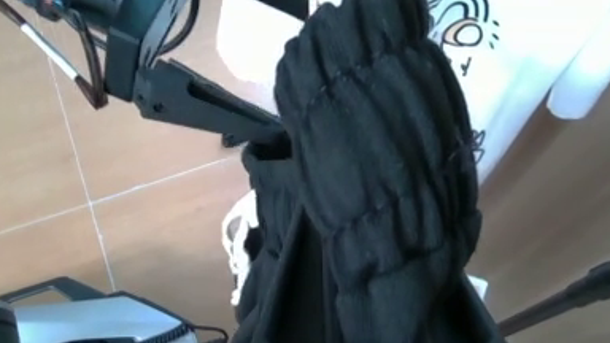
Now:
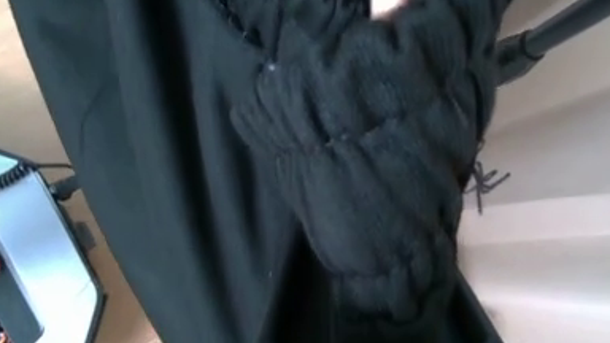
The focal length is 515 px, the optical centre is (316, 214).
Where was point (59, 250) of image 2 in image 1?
out of view
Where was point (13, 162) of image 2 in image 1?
[177, 322]
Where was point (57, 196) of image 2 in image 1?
out of view
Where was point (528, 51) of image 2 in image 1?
out of view
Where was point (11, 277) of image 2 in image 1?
out of view
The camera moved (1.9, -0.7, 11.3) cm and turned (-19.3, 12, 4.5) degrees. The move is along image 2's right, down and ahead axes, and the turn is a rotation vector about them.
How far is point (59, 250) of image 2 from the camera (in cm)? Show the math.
In image 1: out of view, so can't triangulate
Depth by eye ≈ 83.2 cm
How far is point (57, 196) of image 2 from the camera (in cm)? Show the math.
In image 1: out of view, so can't triangulate
Depth by eye ≈ 86.5 cm
